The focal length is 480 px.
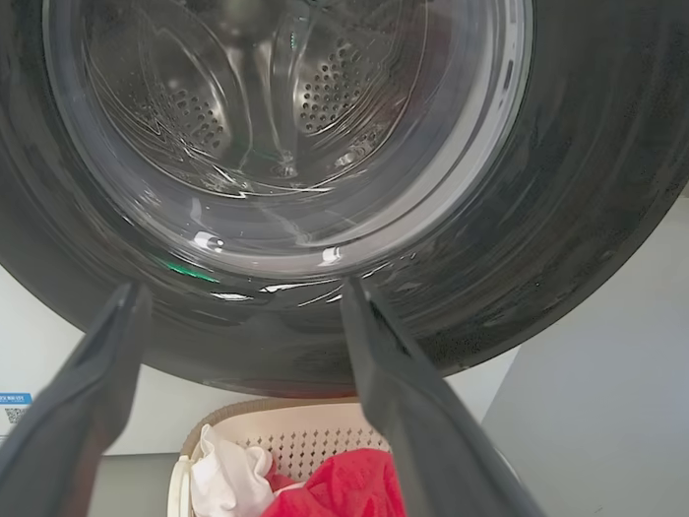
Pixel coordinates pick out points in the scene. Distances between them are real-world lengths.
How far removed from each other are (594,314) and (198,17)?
2.739 ft

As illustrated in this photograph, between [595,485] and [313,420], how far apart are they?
0.356 metres

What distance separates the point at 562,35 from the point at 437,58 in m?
0.088

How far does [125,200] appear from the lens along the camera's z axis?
0.338m

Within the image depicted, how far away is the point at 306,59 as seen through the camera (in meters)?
0.345

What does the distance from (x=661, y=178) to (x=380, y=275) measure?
0.602ft

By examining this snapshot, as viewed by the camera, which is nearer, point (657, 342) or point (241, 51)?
point (241, 51)

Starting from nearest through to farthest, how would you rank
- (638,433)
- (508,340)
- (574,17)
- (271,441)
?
(574,17)
(508,340)
(271,441)
(638,433)

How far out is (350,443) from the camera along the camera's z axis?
532 mm

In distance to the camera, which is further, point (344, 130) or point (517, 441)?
point (517, 441)

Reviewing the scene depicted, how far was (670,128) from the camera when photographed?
279mm

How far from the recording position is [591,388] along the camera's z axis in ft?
2.503

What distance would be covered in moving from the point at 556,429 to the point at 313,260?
1.557 ft

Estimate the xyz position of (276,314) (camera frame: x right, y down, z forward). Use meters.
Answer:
(-0.054, 0.044, 0.379)

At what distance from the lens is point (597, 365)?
0.804 m

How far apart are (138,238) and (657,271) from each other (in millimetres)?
1046

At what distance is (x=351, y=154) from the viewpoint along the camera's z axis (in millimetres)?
390

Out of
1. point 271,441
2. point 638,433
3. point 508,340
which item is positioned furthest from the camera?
point 638,433

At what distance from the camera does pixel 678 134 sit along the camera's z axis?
278 millimetres

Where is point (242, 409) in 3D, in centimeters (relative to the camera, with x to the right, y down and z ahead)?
(-10.0, 14.7, 47.4)

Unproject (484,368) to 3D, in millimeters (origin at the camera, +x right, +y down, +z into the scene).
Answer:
(146, 116, 556)

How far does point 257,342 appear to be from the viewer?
377 mm
